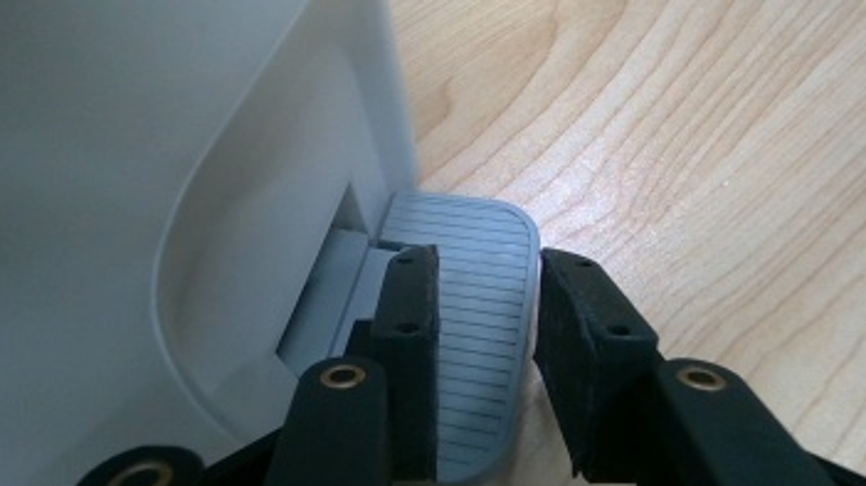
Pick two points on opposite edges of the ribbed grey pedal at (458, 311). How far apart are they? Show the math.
Actual size ≈ 6.2 cm
Opposite edges: (458, 198), (458, 484)
Size in pixels = 484 - 198 = 286 px
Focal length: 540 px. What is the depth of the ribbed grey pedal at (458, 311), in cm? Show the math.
Distance = focal length * actual size / size in pixels = 540 * 6.2 / 286 = 11.7 cm
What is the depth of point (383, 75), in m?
0.102
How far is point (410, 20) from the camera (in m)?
0.203
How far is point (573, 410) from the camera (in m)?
0.080
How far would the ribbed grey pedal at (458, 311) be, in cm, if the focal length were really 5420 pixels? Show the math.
Distance = focal length * actual size / size in pixels = 5420 * 6.2 / 286 = 117.5 cm
